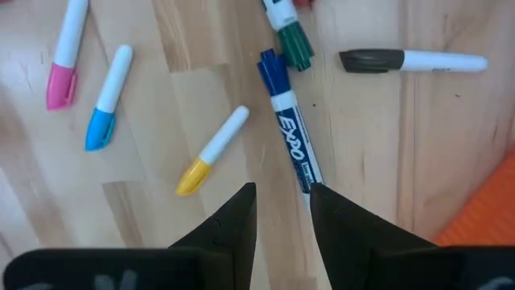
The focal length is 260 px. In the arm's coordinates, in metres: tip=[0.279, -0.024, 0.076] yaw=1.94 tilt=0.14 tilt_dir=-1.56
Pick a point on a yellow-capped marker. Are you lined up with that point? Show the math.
Yellow-capped marker: pixel (211, 153)
Going straight down, the gripper lands at: (288, 142)
Error right in the picture: about -0.057 m
Error up in the picture: about -0.013 m
Picture right, in the arm's axes = (cos(yaw), sin(yaw)) = (cos(1.94), sin(1.94)) = (-0.361, 0.933)
Picture up, in the arm's axes = (-sin(yaw), cos(yaw)) = (-0.933, -0.361)
Move = error right * picture right + error up * picture up = -0.057 * (-0.361, 0.933) + (-0.013) * (-0.933, -0.361) = (0.033, -0.048) m
New position = tip + move = (0.279, -0.024) + (0.033, -0.048) = (0.312, -0.072) m
Distance to move = sqrt(0.033^2 + (-0.048)^2) = 0.058 m
Lined up (within 0.02 m)? 0.058 >= 0.02, so no
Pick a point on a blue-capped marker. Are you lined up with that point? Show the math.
Blue-capped marker: pixel (287, 132)
Going straight down, the gripper lands at: (288, 142)
Error right in the picture: about -0.001 m
Error up in the picture: about 0.007 m
Picture right, in the arm's axes = (cos(yaw), sin(yaw)) = (cos(1.94), sin(1.94)) = (-0.361, 0.933)
Picture up, in the arm's axes = (-sin(yaw), cos(yaw)) = (-0.933, -0.361)
Move = error right * picture right + error up * picture up = -0.001 * (-0.361, 0.933) + 0.007 * (-0.933, -0.361) = (-0.006, -0.003) m
New position = tip + move = (0.279, -0.024) + (-0.006, -0.003) = (0.273, -0.027) m
Distance to move = sqrt((-0.006)^2 + (-0.003)^2) = 0.007 m
Lined up (within 0.02 m)? 0.007 < 0.02, so yes
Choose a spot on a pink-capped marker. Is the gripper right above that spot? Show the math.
Pink-capped marker: pixel (65, 55)
Going straight down, the gripper lands at: (288, 142)
Error right in the picture: about -0.155 m
Error up in the picture: about 0.056 m
Picture right, in the arm's axes = (cos(yaw), sin(yaw)) = (cos(1.94), sin(1.94)) = (-0.361, 0.933)
Picture up, in the arm's axes = (-sin(yaw), cos(yaw)) = (-0.933, -0.361)
Move = error right * picture right + error up * picture up = -0.155 * (-0.361, 0.933) + 0.056 * (-0.933, -0.361) = (0.004, -0.165) m
New position = tip + move = (0.279, -0.024) + (0.004, -0.165) = (0.283, -0.189) m
Distance to move = sqrt(0.004^2 + (-0.165)^2) = 0.165 m
Lined up (within 0.02 m)? 0.165 >= 0.02, so no
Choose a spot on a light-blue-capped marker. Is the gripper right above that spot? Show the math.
Light-blue-capped marker: pixel (108, 101)
Going straight down, the gripper lands at: (288, 142)
Error right in the picture: about -0.131 m
Error up in the picture: about 0.024 m
Picture right, in the arm's axes = (cos(yaw), sin(yaw)) = (cos(1.94), sin(1.94)) = (-0.361, 0.933)
Picture up, in the arm's axes = (-sin(yaw), cos(yaw)) = (-0.933, -0.361)
Move = error right * picture right + error up * picture up = -0.131 * (-0.361, 0.933) + 0.024 * (-0.933, -0.361) = (0.025, -0.131) m
New position = tip + move = (0.279, -0.024) + (0.025, -0.131) = (0.304, -0.155) m
Distance to move = sqrt(0.025^2 + (-0.131)^2) = 0.133 m
Lined up (within 0.02 m)? 0.133 >= 0.02, so no
